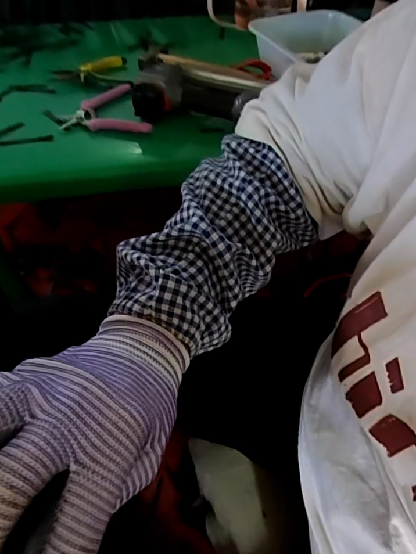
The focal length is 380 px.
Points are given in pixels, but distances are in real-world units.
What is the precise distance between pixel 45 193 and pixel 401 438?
0.498 metres

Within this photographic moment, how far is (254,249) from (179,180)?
1.011 feet

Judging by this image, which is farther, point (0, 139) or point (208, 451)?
point (0, 139)

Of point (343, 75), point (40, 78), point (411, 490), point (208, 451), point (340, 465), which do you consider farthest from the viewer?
point (40, 78)

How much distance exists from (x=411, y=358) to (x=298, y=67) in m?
0.239

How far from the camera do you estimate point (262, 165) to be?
11.61 inches

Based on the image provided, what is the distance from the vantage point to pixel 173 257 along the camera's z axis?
0.267 m

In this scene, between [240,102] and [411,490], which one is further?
[240,102]

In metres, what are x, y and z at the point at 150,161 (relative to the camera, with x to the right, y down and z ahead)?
(-0.081, -0.162, 0.532)

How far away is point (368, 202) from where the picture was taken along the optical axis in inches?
9.98

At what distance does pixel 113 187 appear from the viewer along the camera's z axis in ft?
1.783

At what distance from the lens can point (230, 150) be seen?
30.3 centimetres

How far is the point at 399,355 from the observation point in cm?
20.9

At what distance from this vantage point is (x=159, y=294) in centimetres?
23.1

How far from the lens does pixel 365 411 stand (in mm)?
231

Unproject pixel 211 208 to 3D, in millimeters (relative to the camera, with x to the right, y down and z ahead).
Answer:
(3, -51, 280)

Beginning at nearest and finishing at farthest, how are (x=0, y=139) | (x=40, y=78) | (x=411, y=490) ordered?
(x=411, y=490), (x=0, y=139), (x=40, y=78)

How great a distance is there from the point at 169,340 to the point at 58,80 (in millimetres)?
597

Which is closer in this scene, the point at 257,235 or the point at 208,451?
the point at 257,235

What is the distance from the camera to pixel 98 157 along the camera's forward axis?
538 mm

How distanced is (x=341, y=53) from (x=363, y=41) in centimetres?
1.4

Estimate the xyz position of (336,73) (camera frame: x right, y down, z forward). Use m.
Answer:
(0.085, -0.134, 0.251)

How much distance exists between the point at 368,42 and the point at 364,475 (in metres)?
0.293
